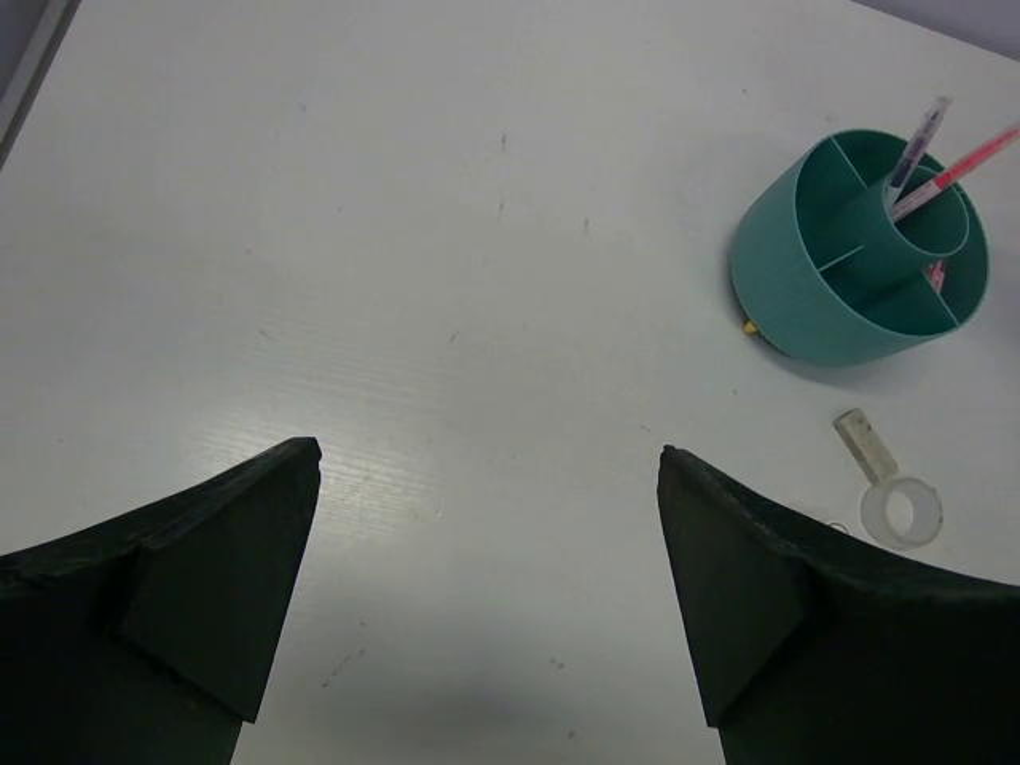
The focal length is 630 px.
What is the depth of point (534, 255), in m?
0.439
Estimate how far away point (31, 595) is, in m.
0.062
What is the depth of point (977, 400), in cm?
49.6
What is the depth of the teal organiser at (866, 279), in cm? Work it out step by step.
Real span ~ 14.5 cm
Edge pixels: (778, 179), (936, 337)
Apparent span = sqrt((936 - 778)**2 + (337 - 179)**2) = 223 px
Distance from the camera = focal length * real span / apparent span = 630 * 14.5 / 223 = 41.0 cm
